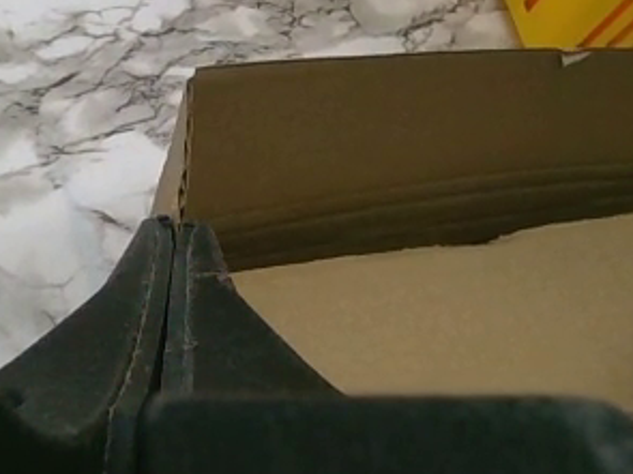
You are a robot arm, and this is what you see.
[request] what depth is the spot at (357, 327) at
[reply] About 19.0 cm.
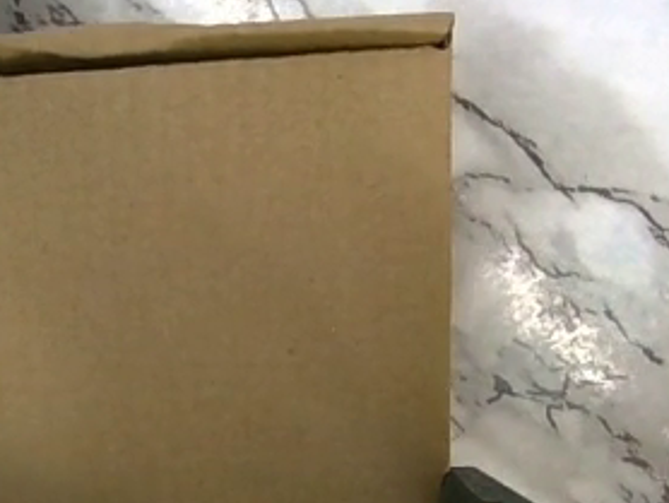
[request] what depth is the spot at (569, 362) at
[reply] About 19.7 cm.
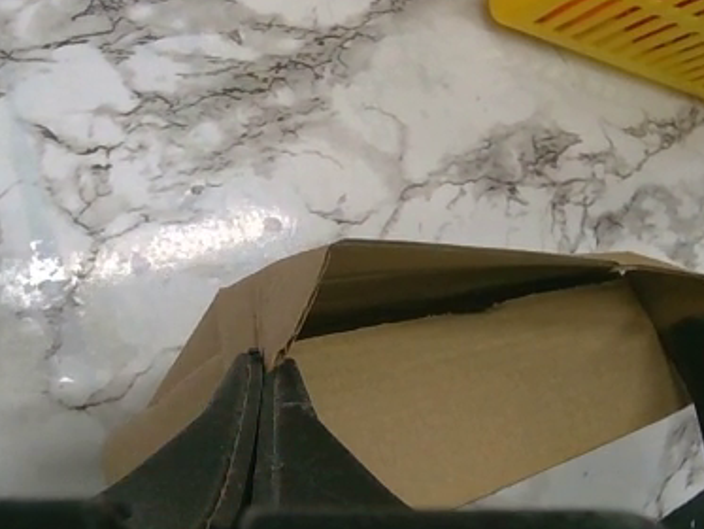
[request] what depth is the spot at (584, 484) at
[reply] About 37.1 cm.
